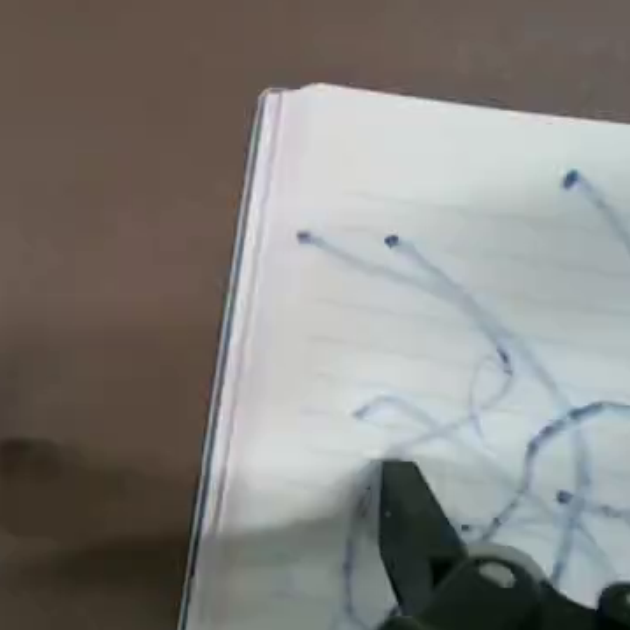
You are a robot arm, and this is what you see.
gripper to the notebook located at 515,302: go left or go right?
right
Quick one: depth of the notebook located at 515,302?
roughly 143 millimeters
